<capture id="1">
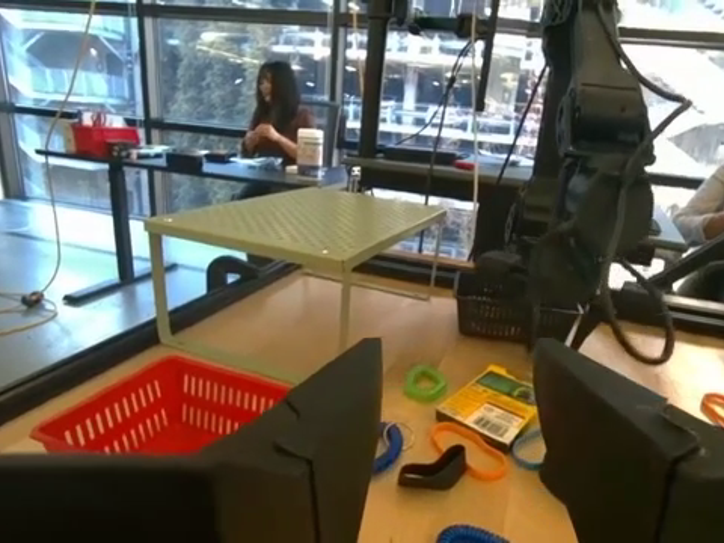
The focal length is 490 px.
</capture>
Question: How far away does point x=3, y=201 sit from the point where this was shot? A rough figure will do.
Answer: 4.1 m, roughly.

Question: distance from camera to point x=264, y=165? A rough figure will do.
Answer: 2.2 m or so.

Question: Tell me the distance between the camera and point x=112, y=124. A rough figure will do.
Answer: Roughly 2.5 m.

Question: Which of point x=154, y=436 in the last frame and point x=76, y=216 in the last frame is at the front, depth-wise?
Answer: Point x=154, y=436 in the last frame sits closer.

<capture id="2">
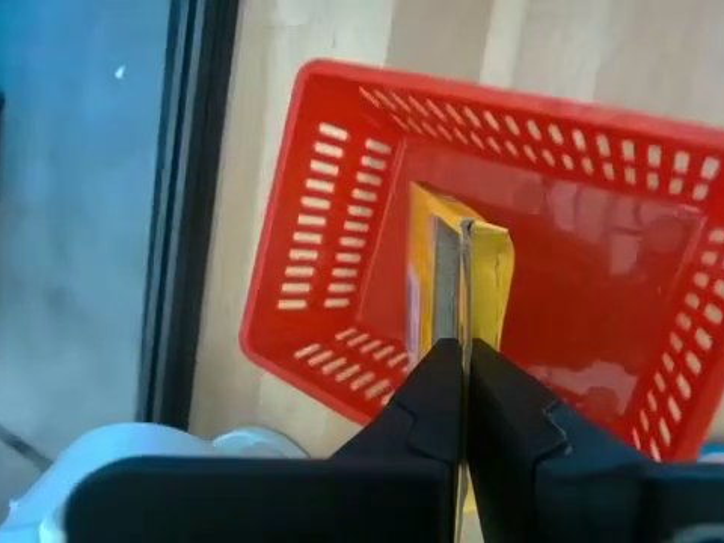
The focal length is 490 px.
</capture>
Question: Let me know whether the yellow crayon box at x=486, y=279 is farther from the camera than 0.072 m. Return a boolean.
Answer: True

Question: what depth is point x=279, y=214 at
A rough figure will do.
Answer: Somewhere near 0.2 m.

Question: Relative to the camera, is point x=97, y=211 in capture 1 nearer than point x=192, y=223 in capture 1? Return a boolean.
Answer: False

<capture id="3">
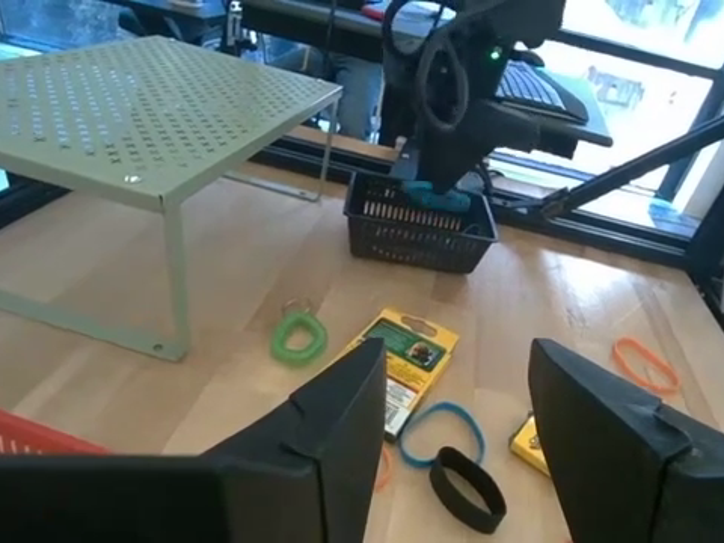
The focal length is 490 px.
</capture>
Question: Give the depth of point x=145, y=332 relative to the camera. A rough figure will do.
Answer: It's about 0.4 m away.

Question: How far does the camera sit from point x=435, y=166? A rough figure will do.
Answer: Estimated at 0.5 m.

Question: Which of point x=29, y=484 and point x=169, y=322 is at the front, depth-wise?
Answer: The closer one is point x=29, y=484.

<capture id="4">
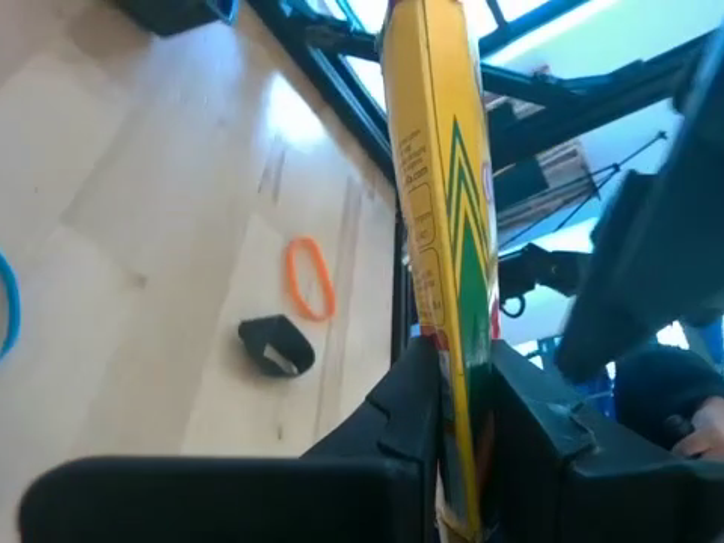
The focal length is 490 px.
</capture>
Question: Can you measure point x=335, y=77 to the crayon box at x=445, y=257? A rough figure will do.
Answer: Looks like 0.5 m.

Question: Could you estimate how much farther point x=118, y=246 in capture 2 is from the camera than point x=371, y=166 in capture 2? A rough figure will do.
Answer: I'd say 1.5 m.

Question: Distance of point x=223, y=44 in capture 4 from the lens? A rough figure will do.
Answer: 0.4 m, roughly.

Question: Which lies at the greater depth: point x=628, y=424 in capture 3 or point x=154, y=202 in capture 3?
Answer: Point x=154, y=202 in capture 3 is the more distant one.

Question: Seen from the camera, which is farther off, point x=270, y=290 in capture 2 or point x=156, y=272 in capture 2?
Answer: Point x=156, y=272 in capture 2 sits farther back.

